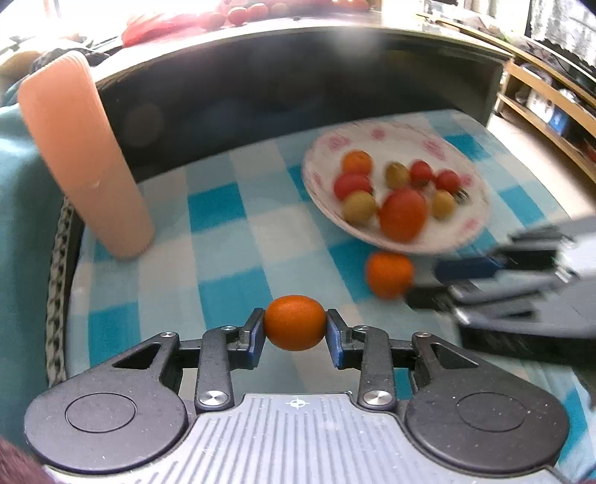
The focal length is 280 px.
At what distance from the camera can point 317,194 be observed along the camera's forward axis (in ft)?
0.74

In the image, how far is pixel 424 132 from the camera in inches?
10.68

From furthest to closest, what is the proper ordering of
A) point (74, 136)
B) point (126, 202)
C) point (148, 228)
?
point (148, 228)
point (126, 202)
point (74, 136)

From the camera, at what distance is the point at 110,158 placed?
0.530 feet

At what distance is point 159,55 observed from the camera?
18.1cm

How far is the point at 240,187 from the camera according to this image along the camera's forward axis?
0.912 feet

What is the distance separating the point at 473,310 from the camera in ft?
0.36

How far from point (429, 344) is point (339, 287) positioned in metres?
0.12

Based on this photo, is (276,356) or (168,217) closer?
(276,356)

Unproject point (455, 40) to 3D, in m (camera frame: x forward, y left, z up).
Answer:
(0.232, -0.201, 0.269)

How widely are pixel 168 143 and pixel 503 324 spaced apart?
0.32 m

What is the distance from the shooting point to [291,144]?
0.31 m

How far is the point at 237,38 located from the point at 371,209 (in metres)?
0.20

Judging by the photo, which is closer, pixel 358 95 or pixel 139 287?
pixel 139 287

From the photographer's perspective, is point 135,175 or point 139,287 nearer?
point 139,287

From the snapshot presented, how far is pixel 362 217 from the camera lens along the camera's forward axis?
0.21m

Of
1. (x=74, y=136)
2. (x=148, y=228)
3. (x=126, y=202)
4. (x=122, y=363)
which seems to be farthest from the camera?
(x=148, y=228)

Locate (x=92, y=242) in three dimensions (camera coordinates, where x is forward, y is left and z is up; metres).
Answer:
(0.237, 0.216, 0.010)

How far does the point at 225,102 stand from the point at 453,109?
0.34 m

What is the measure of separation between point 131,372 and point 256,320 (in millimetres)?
68

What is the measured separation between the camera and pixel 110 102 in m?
0.20

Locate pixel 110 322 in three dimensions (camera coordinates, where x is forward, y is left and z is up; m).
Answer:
(0.189, 0.155, -0.059)

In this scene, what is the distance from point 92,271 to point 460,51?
0.51 metres
